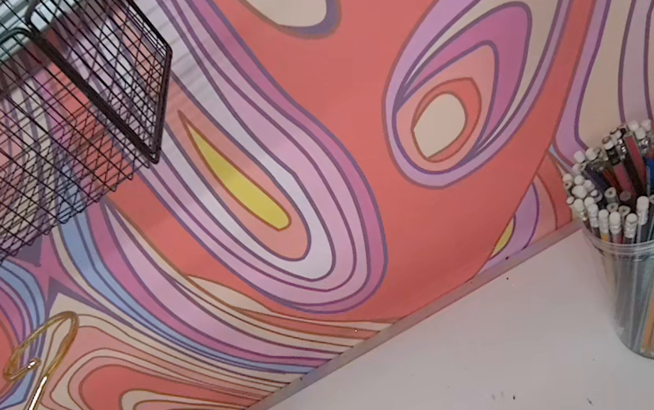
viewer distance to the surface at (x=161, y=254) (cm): 59.7
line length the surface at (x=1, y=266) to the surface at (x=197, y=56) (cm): 29.8
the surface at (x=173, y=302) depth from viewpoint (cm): 62.9
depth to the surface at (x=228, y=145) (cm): 54.1
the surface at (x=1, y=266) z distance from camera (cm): 59.1
